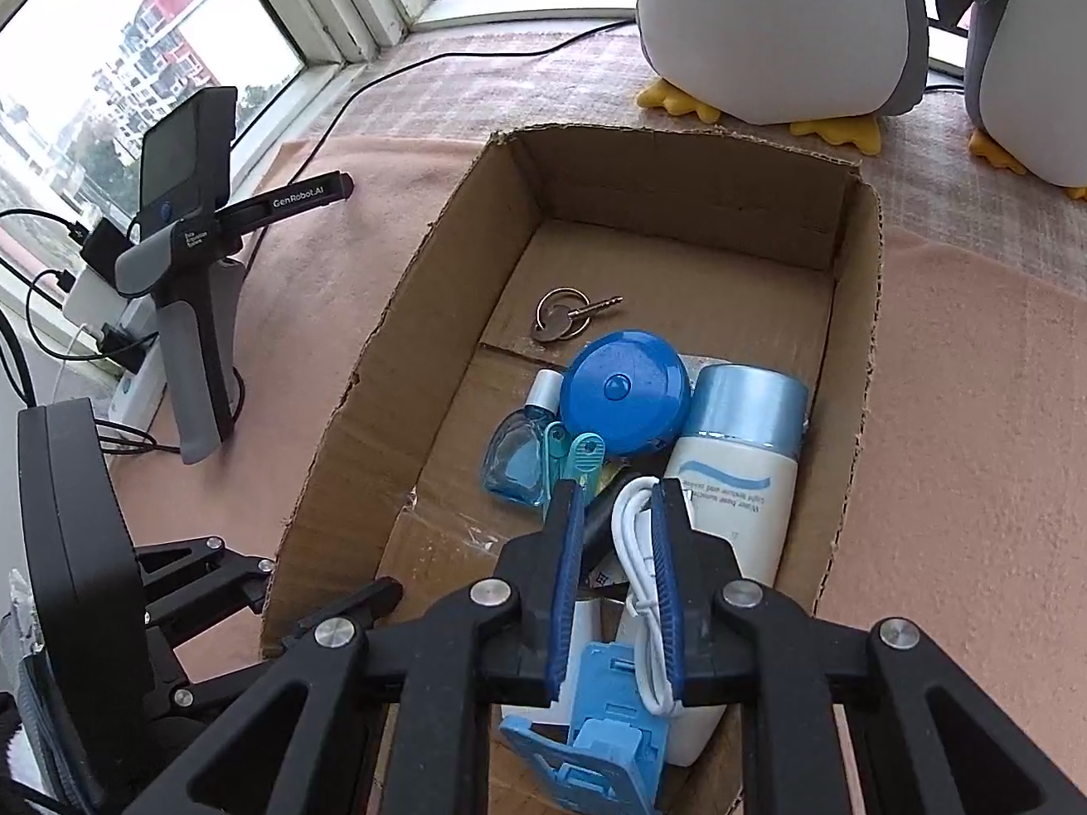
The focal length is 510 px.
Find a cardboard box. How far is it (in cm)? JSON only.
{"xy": [739, 249], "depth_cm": 23.4}
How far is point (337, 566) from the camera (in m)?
0.180
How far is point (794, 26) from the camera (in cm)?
20.9
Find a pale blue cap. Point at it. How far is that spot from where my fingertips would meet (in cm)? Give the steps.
Where the fingertips would meet: at (619, 505), depth ≈ 12.9 cm
Pale blue cap: at (758, 407), depth ≈ 17.2 cm
Ahead = object depth − fingertip depth = 17.2 − 12.9 = 4.3 cm
Right of the fingertips ≈ 4.8 cm
Down from the fingertips ≈ -2.1 cm
Distance = √(ahead² + right² + down²) = √(4.3² + 4.8² + (-2.1)²) = 6.8 cm
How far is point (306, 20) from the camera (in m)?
0.367
